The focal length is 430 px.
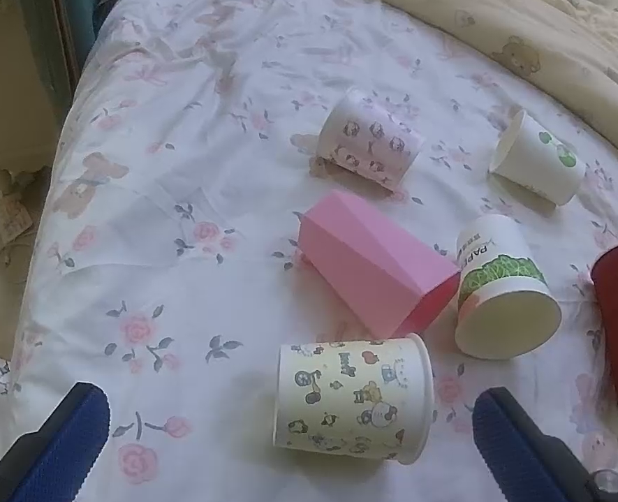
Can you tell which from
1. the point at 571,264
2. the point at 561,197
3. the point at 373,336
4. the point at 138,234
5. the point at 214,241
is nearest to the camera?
the point at 373,336

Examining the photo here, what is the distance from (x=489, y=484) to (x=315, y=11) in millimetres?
574

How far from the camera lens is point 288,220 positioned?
12.52 inches

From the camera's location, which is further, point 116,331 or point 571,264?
point 571,264

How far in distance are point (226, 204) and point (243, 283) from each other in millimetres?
71

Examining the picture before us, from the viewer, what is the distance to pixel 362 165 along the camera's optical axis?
0.33 m

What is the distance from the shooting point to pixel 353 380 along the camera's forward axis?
189mm

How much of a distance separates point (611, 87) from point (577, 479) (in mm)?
559

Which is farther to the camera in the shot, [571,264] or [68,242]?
[571,264]

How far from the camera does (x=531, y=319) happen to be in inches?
9.47

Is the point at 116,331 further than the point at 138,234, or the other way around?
the point at 138,234

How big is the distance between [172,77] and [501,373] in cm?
39.2

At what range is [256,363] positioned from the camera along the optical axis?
0.24m

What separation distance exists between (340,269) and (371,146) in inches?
4.40

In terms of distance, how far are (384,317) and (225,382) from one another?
9.6 centimetres

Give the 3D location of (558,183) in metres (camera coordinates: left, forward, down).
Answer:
(-0.232, 0.350, -0.064)

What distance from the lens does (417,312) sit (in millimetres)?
231

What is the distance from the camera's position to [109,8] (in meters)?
0.45

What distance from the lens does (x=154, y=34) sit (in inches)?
17.17

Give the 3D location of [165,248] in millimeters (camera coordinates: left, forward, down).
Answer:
(97, 282, -2)

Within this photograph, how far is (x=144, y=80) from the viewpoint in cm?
38.0

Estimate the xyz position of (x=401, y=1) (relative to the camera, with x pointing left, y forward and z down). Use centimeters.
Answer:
(-14.6, 57.3, -38.3)

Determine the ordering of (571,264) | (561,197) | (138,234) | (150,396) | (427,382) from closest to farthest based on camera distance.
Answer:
(427,382) < (150,396) < (138,234) < (571,264) < (561,197)
